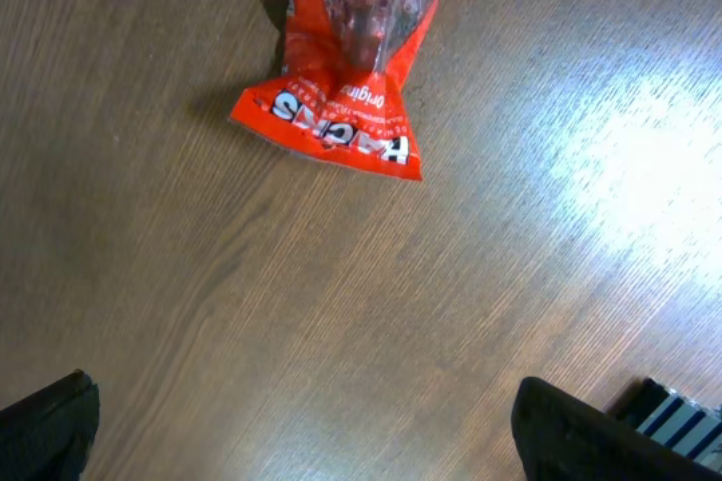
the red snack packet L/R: right
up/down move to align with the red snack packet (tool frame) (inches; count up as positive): 1.4
